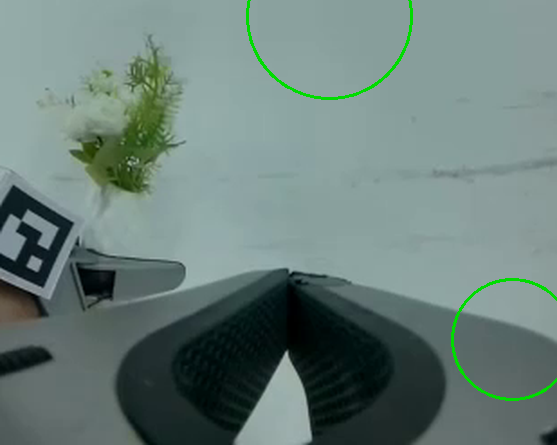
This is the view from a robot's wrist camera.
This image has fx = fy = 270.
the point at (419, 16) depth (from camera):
14.0 inches
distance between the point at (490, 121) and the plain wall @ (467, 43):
5.8 inches
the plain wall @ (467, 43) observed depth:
13.7 inches
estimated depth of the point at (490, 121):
14.3 inches
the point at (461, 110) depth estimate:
14.6 inches
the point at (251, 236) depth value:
18.3 inches
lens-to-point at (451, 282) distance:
16.2 inches
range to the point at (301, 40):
15.9 inches
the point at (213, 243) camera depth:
18.8 inches
